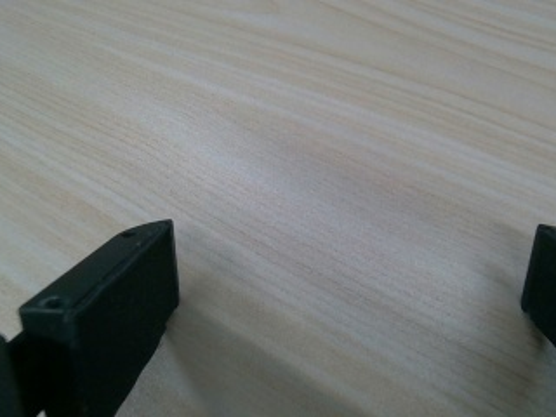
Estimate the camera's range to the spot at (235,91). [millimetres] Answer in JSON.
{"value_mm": 136}
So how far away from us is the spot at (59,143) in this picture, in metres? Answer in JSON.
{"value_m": 0.13}
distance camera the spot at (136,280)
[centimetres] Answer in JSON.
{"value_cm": 7}
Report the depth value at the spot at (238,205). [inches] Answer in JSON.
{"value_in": 5}
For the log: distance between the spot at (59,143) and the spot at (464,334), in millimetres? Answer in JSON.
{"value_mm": 136}
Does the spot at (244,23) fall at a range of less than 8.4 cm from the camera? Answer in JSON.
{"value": false}
